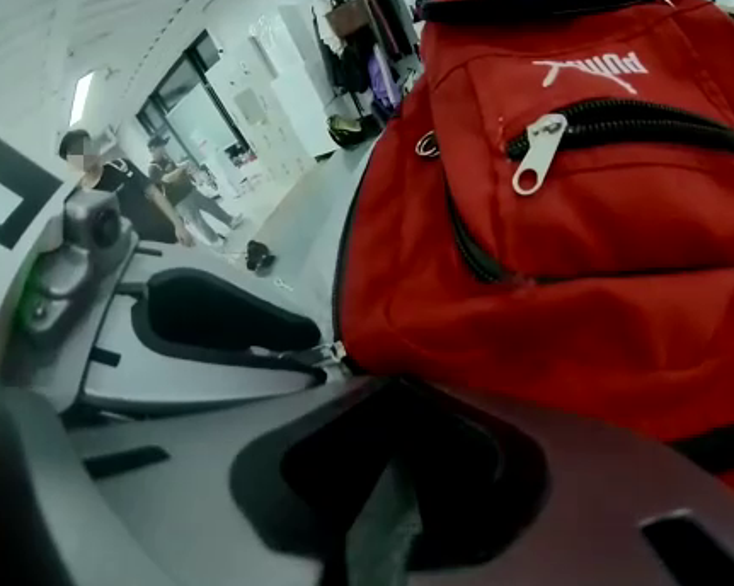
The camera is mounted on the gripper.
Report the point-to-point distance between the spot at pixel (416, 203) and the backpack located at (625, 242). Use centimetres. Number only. 12.3
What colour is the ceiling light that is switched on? The ceiling light is white.
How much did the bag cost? The photo can't tell me what the bag cost.
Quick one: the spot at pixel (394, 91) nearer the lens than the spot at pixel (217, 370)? Nope.
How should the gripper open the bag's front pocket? Pinch the metal zipper pull firmly and draw it slowly along the zip while keeping the bag steady.
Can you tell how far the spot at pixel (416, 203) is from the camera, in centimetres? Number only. 16.4
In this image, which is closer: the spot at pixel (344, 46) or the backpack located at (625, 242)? backpack located at (625, 242)
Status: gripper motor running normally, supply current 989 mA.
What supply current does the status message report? 989 mA
